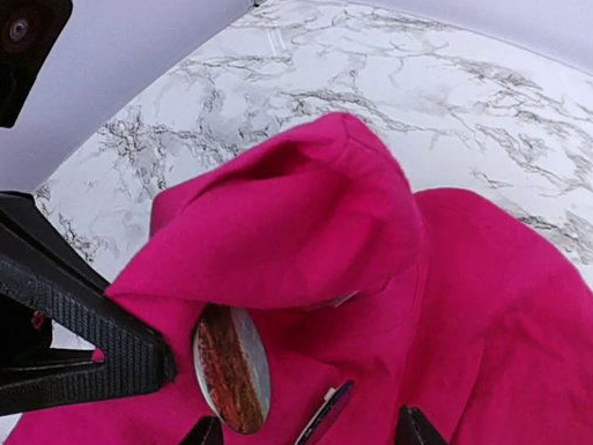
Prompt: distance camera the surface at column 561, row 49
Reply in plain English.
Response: In this image, the depth of the surface at column 561, row 49 is roughly 36.8 centimeters.

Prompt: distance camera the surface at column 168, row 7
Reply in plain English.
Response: In this image, the depth of the surface at column 168, row 7 is roughly 53.8 centimeters.

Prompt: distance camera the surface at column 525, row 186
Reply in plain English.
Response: In this image, the depth of the surface at column 525, row 186 is roughly 28.4 centimeters.

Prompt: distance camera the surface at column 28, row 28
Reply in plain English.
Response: In this image, the depth of the surface at column 28, row 28 is roughly 9.3 centimeters.

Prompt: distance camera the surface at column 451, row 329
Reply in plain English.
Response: In this image, the depth of the surface at column 451, row 329 is roughly 22.1 centimeters.

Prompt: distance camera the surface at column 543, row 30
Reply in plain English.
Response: In this image, the depth of the surface at column 543, row 30 is roughly 37.0 centimeters.

